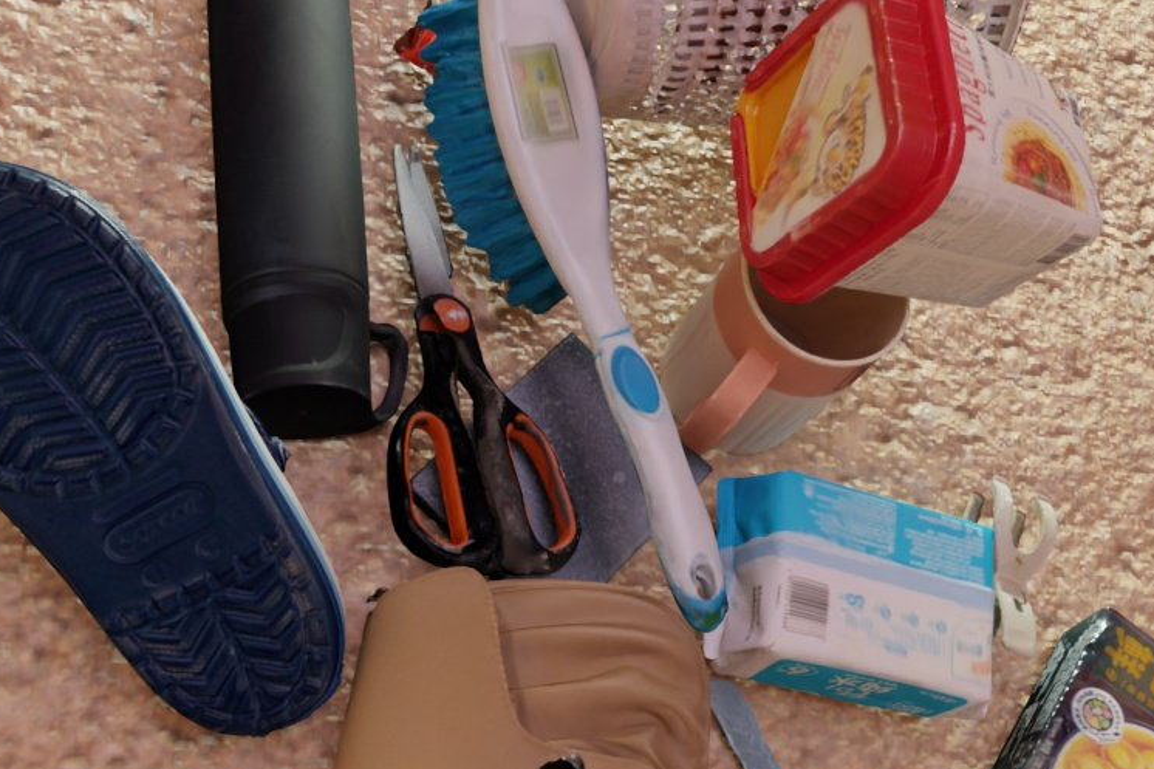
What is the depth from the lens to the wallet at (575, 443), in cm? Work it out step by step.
Opposite edges: (417, 500), (597, 374)
Actual span across the line of sight ≈ 10.1 cm
Span in the image = √((597 − 417)² + (500 − 374)²) = 220 px
Focal length ≈ 1420 px
Depth = focal length × actual span ÷ span in the image = 1420 × 10.1 ÷ 220 = 65.2 cm
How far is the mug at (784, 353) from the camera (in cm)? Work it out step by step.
Opposite edges: (698, 453), (860, 292)
Actual span across the line of sight ≈ 10.6 cm
Span in the image = √((860 − 698)² + (453 − 292)²) = 228 px
Depth = focal length × actual span ÷ span in the image = 1420 × 10.6 ÷ 228 = 66.0 cm
